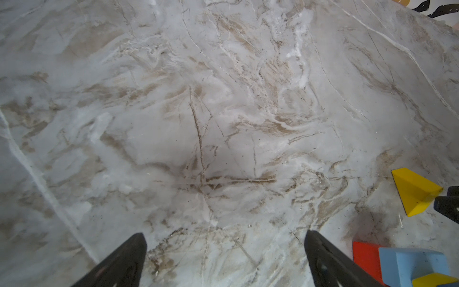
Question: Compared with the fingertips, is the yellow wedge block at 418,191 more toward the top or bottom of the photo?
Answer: top

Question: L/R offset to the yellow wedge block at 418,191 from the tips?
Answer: right 9.3 in

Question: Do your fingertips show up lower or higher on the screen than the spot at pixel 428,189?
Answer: lower

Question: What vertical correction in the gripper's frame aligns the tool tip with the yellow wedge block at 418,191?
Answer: down 1.7 in

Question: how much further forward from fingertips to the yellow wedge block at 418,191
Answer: 3.6 in

